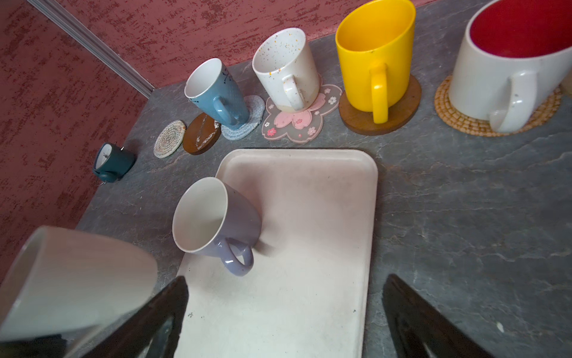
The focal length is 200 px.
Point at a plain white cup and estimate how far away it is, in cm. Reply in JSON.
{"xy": [295, 80], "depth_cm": 29.4}
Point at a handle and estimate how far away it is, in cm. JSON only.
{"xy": [239, 269], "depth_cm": 21.8}
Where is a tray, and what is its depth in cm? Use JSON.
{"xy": [290, 310], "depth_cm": 23.6}
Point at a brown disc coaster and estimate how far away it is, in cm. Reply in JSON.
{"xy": [358, 121], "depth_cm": 29.4}
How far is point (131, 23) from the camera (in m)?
0.541
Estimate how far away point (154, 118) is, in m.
0.621
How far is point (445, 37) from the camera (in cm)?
30.2
